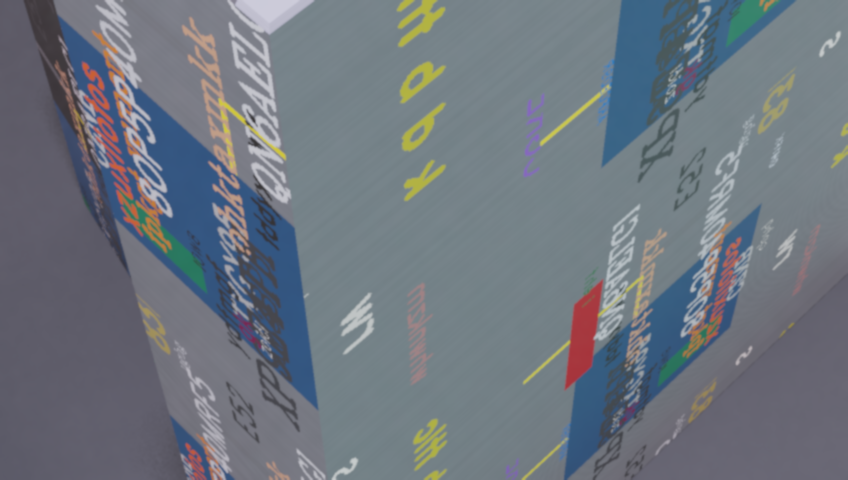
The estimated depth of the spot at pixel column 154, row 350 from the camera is 15.4 in.
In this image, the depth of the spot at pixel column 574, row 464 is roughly 18.5 in.
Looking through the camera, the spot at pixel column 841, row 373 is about 21.1 in away.
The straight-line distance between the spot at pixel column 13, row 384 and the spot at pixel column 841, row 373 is 9.0 in.
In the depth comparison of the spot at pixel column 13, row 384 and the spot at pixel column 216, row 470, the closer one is the spot at pixel column 216, row 470.
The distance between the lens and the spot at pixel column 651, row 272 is 16.4 in.
